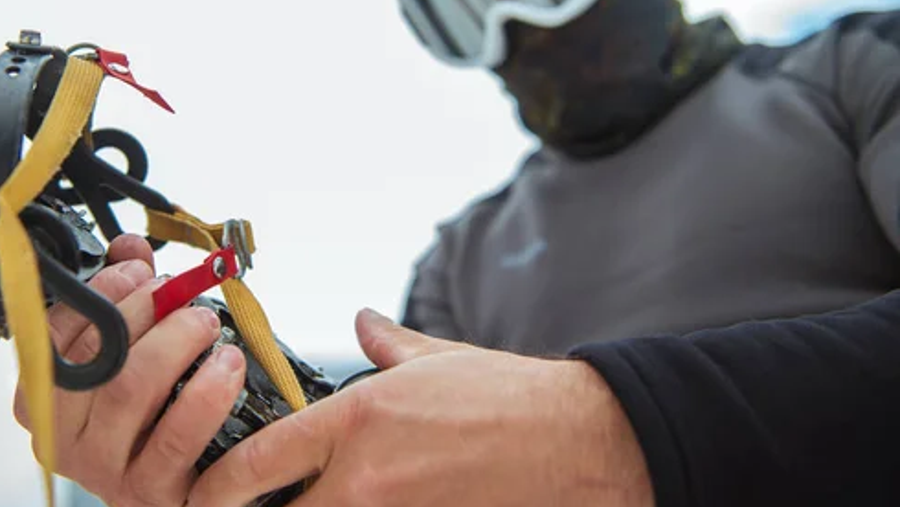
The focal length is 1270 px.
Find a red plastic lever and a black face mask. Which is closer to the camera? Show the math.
Red plastic lever: pixel (195, 281), depth ≈ 47.6 cm
Black face mask: pixel (614, 57), depth ≈ 87.7 cm
Comparison: 47.6 < 87.7
Closer: red plastic lever
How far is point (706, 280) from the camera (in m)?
0.774
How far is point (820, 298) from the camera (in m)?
0.730
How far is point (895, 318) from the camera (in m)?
0.511
